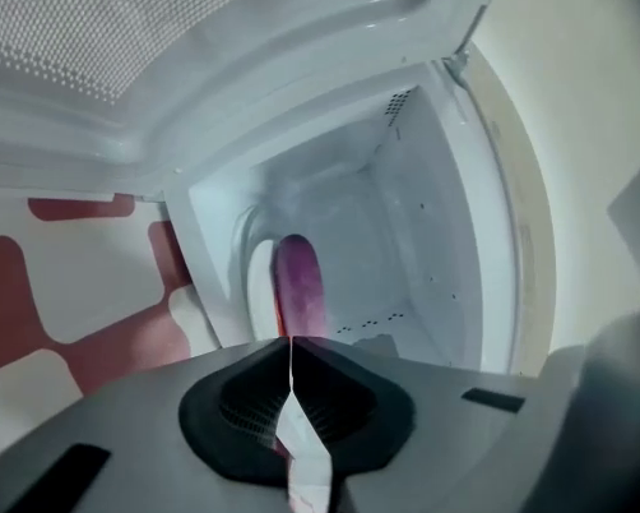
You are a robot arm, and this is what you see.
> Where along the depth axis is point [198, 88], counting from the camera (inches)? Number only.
2.1
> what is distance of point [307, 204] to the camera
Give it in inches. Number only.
13.7
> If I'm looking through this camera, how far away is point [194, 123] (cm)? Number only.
6.9
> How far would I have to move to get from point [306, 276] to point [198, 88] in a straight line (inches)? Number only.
5.7
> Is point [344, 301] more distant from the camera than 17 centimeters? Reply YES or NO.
YES
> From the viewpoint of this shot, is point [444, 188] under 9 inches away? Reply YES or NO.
YES
